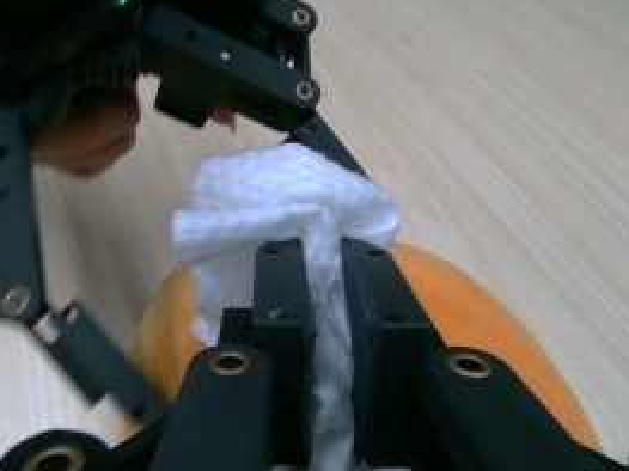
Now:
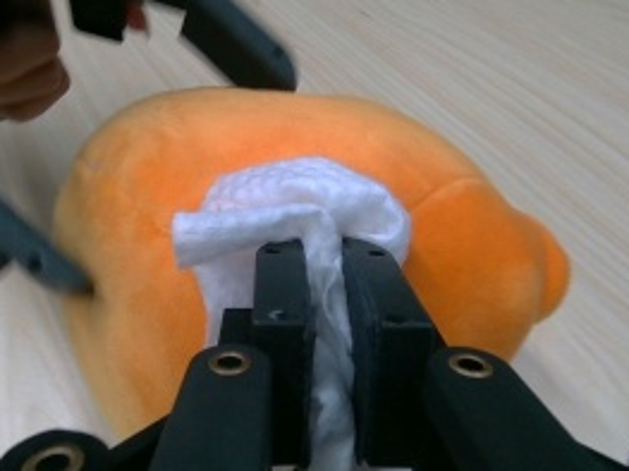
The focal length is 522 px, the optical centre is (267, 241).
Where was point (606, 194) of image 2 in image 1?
[620, 252]
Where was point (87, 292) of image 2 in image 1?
moved
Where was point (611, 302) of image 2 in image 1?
[614, 357]
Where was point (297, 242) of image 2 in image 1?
moved
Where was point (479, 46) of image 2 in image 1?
[515, 87]
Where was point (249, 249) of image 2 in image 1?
moved
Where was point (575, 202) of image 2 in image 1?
[591, 256]
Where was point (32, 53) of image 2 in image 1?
moved
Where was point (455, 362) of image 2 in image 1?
on the gripper
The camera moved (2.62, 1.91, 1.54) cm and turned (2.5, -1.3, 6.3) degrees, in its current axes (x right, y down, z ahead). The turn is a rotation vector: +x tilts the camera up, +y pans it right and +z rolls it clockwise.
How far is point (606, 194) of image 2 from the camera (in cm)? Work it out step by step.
Same point in image 1: (620, 252)
Lens distortion: small
With the camera's turn undone = (620, 252) rotated by (-2.5, 1.3, -6.3) degrees = (638, 235)
Shift in y = 235 − 194 = 41 px
Pixels from centre = 235 − 241 = -6 px
Depth = (focal length × move down − pixels from centre × move ahead) / shift = (522 × 1.91 − (-6) × 1.54) / 41 = (997.02 − (-9.24)) / 41 = 1006.26 / 41 = 24.5 cm
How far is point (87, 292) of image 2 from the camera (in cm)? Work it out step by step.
Same point in image 1: it moved, so can't triangulate
Estimated depth ≈ 12.6 cm
